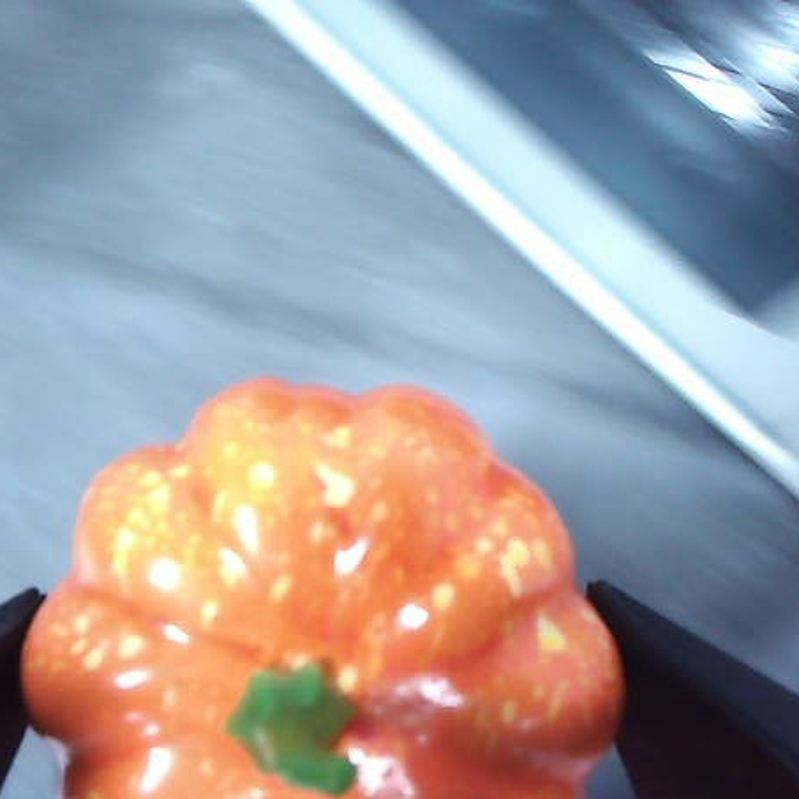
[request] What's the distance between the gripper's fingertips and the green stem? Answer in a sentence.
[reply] The green stem is 0.033 m away.
